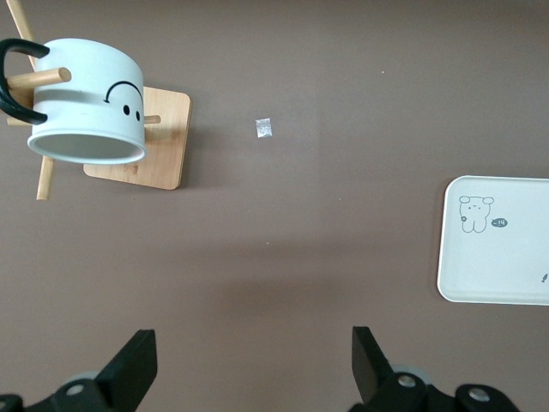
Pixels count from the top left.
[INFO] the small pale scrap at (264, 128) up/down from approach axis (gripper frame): 6.4 inches up.
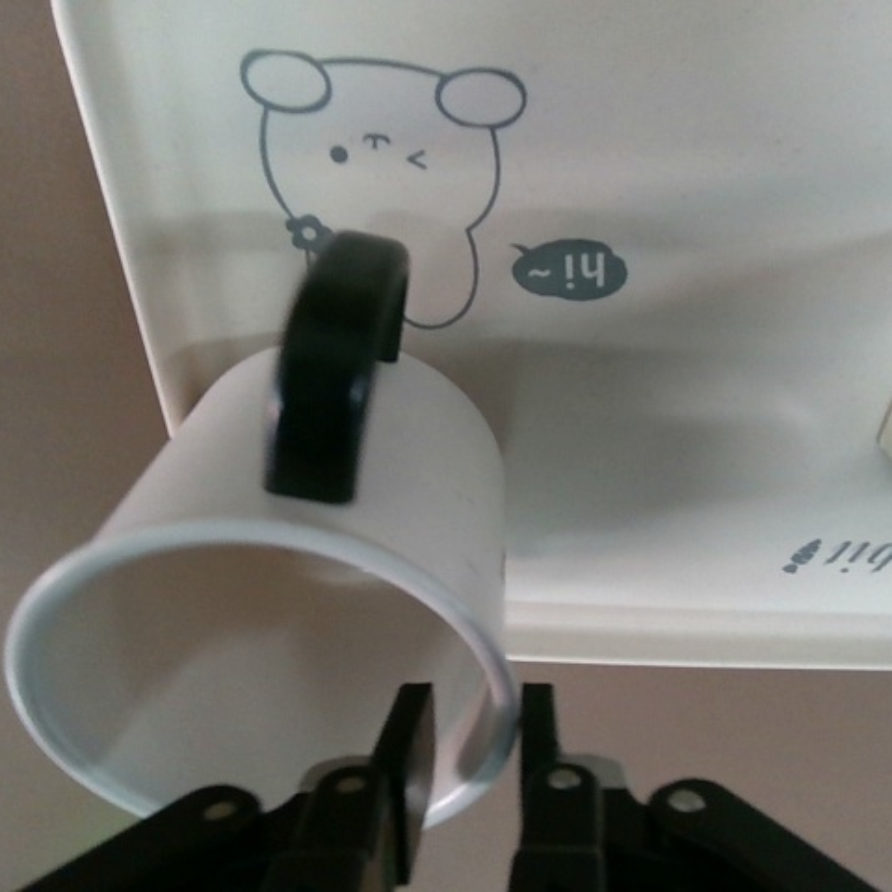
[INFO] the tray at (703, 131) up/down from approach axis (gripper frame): 5.3 inches up.
